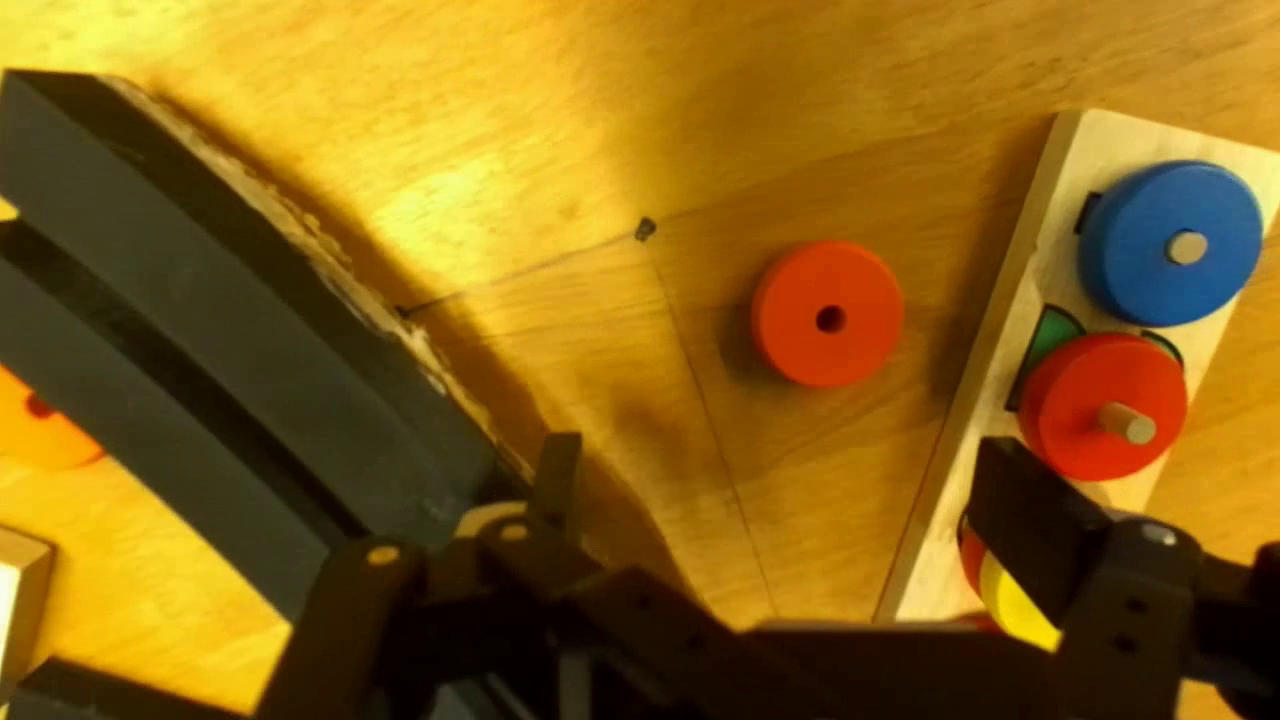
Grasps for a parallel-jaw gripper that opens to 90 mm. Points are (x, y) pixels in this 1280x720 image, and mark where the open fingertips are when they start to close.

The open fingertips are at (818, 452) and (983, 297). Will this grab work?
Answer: No

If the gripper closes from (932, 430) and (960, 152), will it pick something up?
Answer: No

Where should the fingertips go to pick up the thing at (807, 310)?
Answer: [[741, 389], [899, 219]]

